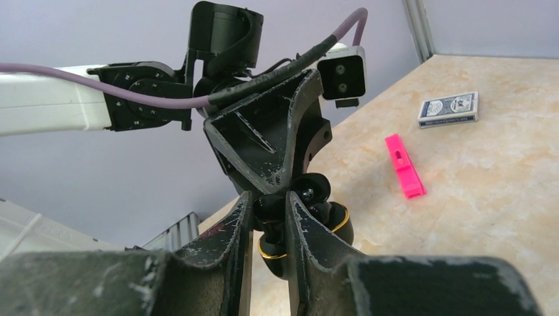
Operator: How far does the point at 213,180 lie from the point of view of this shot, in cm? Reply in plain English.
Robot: Measured from the camera, the point at 213,180 is 68.7 cm away.
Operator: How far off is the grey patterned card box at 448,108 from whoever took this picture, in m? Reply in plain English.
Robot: The grey patterned card box at 448,108 is at a depth of 0.488 m.
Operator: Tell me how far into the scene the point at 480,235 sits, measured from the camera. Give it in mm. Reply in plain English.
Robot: The point at 480,235 lies at roughly 322 mm from the camera.
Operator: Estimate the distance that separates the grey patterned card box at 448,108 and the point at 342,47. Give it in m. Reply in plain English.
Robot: The grey patterned card box at 448,108 and the point at 342,47 sit about 0.330 m from each other.
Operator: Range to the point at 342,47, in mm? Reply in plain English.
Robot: Looking through the camera, the point at 342,47 is about 257 mm away.
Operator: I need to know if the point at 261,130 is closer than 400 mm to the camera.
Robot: Yes
